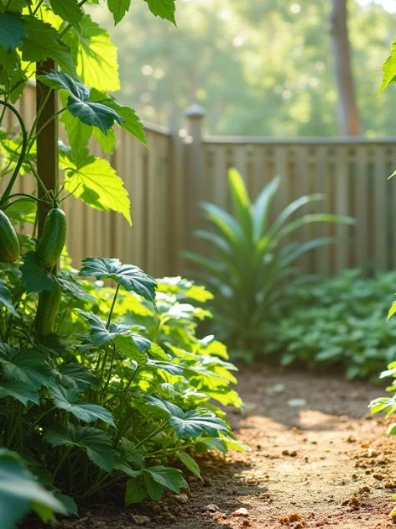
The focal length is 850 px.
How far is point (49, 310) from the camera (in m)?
2.320
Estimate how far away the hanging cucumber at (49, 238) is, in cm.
222.7
